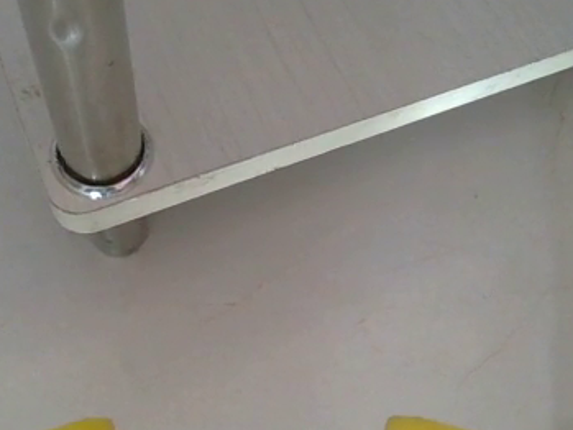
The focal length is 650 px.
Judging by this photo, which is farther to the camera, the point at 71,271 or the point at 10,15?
the point at 71,271

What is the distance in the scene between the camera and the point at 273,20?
228mm

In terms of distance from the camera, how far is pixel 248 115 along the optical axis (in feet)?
0.693

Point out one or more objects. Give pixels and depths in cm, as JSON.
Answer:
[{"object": "metal leg", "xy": [68, 15], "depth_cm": 13.2}]

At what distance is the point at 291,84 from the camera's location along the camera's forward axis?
0.219 m

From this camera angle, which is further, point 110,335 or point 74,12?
point 110,335

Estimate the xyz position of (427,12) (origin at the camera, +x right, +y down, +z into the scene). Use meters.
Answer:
(0.051, -0.074, 0.240)

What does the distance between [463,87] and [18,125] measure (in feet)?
0.591

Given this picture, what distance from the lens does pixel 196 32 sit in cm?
22.1

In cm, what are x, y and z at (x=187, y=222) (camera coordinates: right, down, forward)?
(-4.0, 0.3, 26.2)

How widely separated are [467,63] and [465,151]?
70 millimetres

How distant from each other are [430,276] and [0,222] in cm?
17.5

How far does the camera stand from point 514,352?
0.859 feet

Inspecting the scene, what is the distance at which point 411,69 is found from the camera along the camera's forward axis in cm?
22.9

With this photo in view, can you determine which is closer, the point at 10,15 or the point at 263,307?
the point at 10,15

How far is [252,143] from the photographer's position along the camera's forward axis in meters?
0.208

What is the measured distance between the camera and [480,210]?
0.935ft
